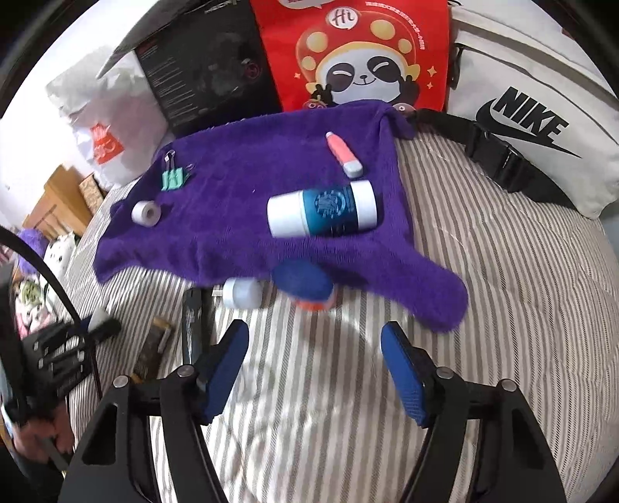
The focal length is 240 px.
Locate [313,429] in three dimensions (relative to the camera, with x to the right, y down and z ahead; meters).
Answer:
(0.000, 0.100, 0.118)

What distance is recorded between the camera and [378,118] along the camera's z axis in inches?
8.56

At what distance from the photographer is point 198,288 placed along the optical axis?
6.90 inches

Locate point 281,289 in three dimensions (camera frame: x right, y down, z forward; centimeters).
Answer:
(-1.9, 1.5, 13.9)

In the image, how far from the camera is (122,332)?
177 mm

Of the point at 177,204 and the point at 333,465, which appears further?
the point at 177,204

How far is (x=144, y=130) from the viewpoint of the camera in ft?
0.935

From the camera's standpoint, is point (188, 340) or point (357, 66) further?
point (357, 66)

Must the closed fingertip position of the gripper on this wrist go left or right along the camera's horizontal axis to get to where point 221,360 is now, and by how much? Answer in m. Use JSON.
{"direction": "left", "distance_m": 0.036}

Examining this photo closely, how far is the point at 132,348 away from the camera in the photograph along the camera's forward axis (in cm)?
16.5

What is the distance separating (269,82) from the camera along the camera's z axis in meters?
0.255

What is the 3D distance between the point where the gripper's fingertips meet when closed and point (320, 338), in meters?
0.022

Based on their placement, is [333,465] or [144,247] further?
[144,247]

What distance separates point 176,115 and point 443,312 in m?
0.450

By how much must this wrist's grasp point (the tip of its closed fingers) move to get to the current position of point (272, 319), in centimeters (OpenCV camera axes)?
(-3.0, 0.2, 3.1)

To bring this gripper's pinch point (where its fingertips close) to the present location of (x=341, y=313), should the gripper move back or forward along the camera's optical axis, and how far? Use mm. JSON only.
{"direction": "forward", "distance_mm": 25}

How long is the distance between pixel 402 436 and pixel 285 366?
0.086 meters

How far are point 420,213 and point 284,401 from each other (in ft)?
0.584

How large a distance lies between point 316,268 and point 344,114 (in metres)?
0.210

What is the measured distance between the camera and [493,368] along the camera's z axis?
11.1 centimetres

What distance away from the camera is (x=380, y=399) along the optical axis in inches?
4.75

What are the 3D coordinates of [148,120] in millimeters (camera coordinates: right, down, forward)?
(-287, -247, 281)

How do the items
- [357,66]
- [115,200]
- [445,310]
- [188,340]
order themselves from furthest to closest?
[115,200]
[357,66]
[188,340]
[445,310]

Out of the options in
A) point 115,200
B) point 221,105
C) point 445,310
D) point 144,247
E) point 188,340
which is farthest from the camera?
point 115,200

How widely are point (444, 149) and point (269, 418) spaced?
1.035ft

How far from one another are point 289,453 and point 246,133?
34.4cm

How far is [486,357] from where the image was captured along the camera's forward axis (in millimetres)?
116
